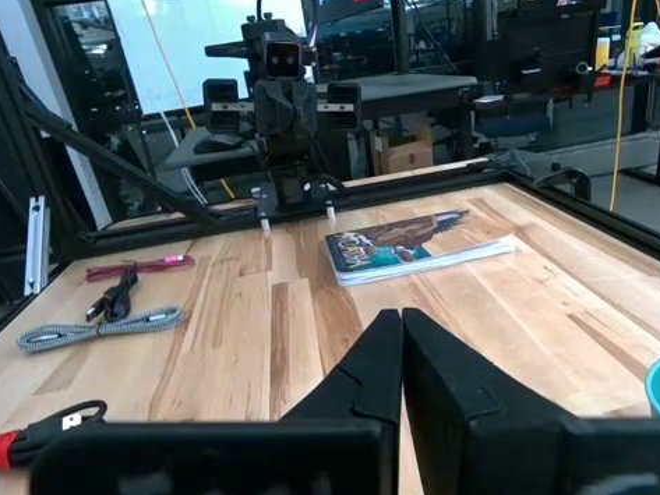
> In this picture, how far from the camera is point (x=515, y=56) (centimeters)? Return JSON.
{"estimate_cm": 210.5}
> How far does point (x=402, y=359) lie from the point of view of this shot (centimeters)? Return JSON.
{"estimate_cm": 8.0}
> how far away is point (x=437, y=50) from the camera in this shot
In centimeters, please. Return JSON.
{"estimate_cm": 340.1}
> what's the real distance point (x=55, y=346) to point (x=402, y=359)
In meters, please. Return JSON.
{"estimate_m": 0.510}
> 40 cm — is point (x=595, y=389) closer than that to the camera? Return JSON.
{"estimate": true}
